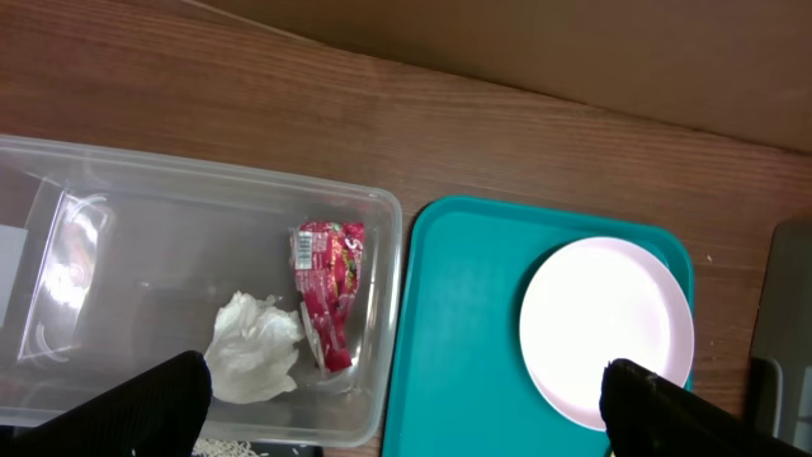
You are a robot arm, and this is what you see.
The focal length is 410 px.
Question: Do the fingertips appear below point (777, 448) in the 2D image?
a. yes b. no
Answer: b

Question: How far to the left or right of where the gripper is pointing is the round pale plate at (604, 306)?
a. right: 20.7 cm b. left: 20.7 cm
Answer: a

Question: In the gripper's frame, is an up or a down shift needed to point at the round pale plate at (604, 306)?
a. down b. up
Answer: a

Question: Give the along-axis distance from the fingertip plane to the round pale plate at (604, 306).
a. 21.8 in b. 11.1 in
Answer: b

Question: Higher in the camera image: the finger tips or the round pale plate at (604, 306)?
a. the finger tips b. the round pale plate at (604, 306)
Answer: b

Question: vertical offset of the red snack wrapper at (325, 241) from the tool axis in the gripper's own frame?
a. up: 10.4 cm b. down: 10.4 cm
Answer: b

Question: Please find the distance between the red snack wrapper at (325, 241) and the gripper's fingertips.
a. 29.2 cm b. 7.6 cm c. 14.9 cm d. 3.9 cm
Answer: a

